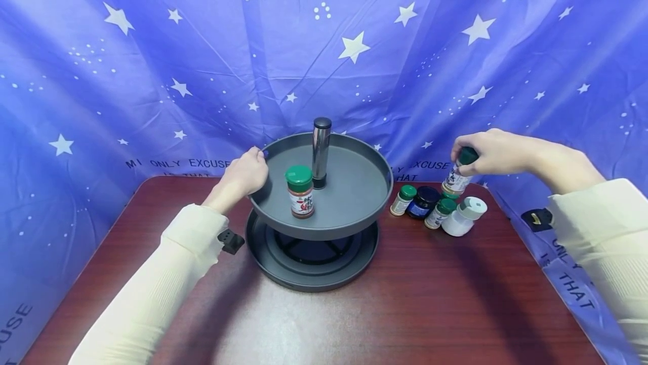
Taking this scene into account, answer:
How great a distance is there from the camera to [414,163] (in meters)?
0.658

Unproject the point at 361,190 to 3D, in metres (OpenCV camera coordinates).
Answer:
(0.080, 0.016, 0.418)

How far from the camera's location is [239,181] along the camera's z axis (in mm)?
342

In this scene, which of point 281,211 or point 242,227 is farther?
point 242,227

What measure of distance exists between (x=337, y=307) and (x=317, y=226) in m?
0.230

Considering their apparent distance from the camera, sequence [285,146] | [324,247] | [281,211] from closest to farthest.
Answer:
[281,211] → [285,146] → [324,247]

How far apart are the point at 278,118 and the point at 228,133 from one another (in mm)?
141

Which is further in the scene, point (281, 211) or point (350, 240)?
point (350, 240)

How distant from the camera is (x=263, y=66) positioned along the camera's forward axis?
410 mm

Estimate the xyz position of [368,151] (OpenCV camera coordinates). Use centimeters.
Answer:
(10.0, -6.6, 45.9)

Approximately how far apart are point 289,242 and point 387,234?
0.244m

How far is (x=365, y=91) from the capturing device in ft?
1.496

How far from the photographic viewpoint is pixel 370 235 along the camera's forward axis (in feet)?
1.906

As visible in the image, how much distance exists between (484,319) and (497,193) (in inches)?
14.86

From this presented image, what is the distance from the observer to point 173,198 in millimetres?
600

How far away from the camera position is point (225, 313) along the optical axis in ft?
1.474

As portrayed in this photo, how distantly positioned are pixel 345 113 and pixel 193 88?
30.7 centimetres

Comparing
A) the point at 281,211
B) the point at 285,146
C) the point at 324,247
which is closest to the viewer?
the point at 281,211

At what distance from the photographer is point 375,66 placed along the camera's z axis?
1.373 feet

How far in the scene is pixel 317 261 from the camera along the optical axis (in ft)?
1.709

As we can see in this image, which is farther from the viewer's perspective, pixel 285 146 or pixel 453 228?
pixel 453 228

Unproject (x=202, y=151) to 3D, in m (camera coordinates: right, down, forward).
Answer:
(-0.296, -0.089, 0.619)

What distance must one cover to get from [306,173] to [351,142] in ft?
0.632
